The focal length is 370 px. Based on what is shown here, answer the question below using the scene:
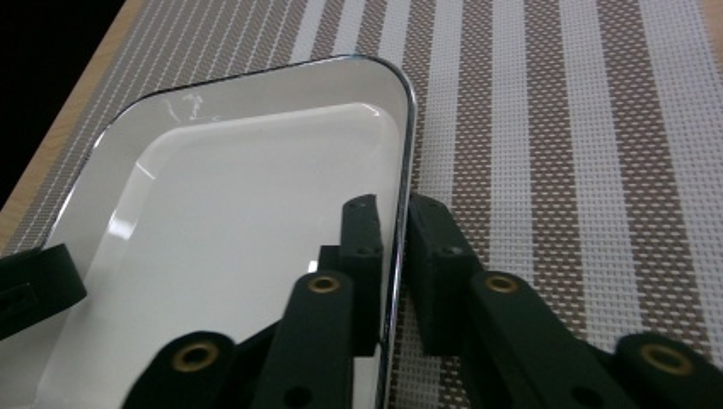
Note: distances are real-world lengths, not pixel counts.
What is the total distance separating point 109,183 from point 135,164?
0.57 inches

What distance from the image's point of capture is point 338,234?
0.107m

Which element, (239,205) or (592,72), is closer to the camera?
(592,72)

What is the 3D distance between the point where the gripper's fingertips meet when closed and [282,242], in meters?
0.041

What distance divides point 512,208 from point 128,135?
171 millimetres

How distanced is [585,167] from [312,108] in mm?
100

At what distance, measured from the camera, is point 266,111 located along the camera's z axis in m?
0.158

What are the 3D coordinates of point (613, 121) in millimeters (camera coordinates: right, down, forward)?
(73, -24, 106)

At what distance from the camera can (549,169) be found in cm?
10.7

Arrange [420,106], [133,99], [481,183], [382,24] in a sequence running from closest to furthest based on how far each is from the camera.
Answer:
[481,183]
[420,106]
[382,24]
[133,99]

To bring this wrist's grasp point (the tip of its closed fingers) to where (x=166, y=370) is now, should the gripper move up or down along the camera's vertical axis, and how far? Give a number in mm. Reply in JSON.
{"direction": "down", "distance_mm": 16}

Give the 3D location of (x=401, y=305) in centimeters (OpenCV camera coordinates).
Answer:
(1.0, 2.5, 9.3)

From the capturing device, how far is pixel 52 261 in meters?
0.123

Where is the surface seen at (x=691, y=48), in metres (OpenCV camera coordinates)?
(0.096, -0.045, 0.107)

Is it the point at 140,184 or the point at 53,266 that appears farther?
the point at 140,184

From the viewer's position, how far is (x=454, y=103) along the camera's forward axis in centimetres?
12.8

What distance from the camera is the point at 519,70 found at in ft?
0.409

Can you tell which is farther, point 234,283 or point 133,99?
point 133,99

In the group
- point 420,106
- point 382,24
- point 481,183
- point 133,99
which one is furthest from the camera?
point 133,99

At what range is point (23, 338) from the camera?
138mm

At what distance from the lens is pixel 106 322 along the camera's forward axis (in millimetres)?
143

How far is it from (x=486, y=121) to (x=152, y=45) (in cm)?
21.4

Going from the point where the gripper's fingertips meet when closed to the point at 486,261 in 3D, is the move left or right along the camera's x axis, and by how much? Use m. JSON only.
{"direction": "right", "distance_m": 0.026}

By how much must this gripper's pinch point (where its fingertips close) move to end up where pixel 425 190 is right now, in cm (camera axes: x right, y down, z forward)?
(1.2, -1.1, 0.6)

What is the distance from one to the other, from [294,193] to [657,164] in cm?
11.0

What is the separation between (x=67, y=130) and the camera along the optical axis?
0.224 m
